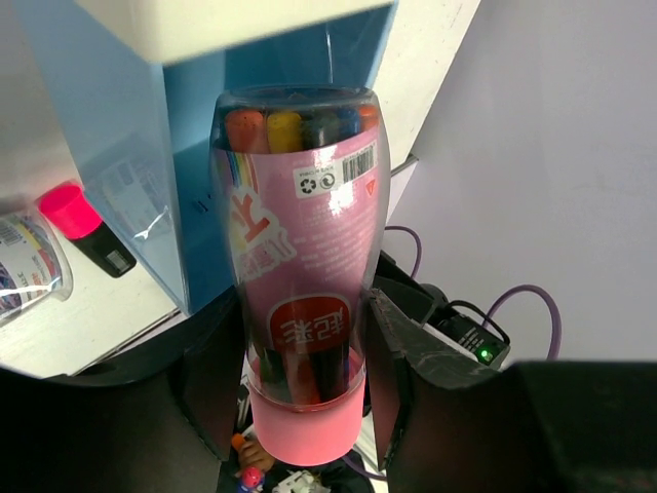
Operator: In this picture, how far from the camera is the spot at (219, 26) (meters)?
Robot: That's 0.062m.
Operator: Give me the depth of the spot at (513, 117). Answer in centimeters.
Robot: Somewhere near 59.6cm.
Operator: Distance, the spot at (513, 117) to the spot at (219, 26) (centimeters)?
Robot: The distance is about 63.5cm.
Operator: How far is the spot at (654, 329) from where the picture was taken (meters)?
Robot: Depth: 0.604m.
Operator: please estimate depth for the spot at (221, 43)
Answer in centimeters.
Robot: Close to 6.5cm.
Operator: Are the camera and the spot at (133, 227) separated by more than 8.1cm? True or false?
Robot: True
